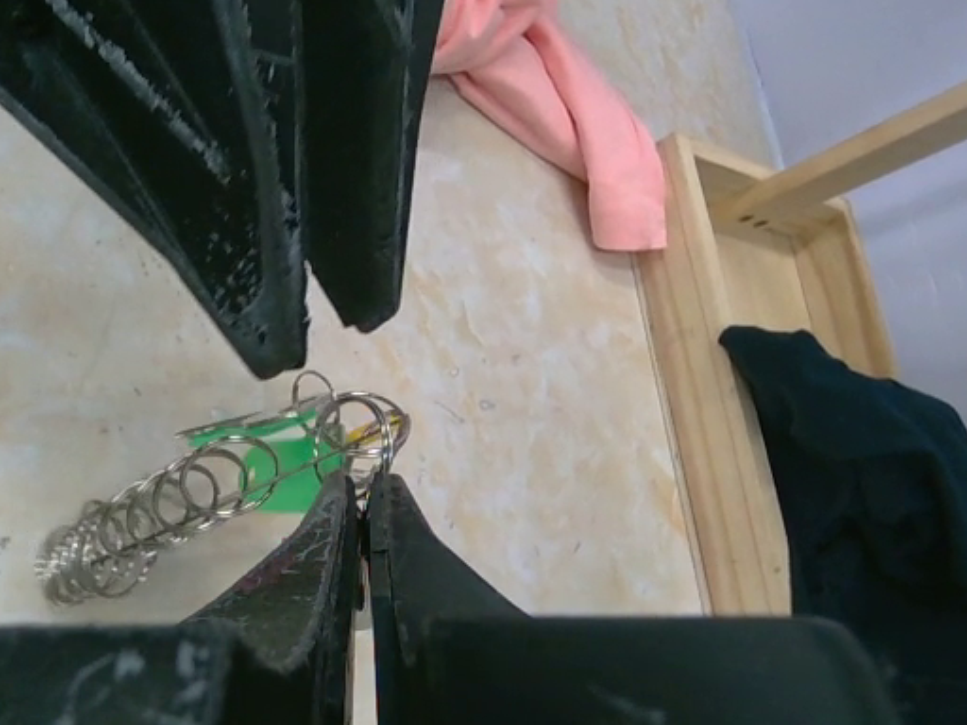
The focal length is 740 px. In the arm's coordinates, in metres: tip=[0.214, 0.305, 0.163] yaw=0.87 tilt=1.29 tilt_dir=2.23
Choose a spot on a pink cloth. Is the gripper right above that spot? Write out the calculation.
Pink cloth: pixel (507, 51)
Going straight down, the gripper lands at: (134, 561)
Offset right in the picture ~ 0.166 m
Offset up in the picture ~ 0.296 m
Picture right, in the arm's axes = (cos(yaw), sin(yaw)) = (cos(0.87), sin(0.87)) = (0.645, 0.764)
Picture up, in the arm's axes = (-sin(yaw), cos(yaw)) = (-0.764, 0.645)
Move = offset right * picture right + offset up * picture up = 0.166 * (0.645, 0.764) + 0.296 * (-0.764, 0.645) = (-0.119, 0.318) m
Goal = tip + move = (0.214, 0.305) + (-0.119, 0.318) = (0.095, 0.623) m
Distance to move = sqrt((-0.119)**2 + 0.318**2) = 0.340 m
Lined up (within 0.02 m)? 0.340 >= 0.02, so no
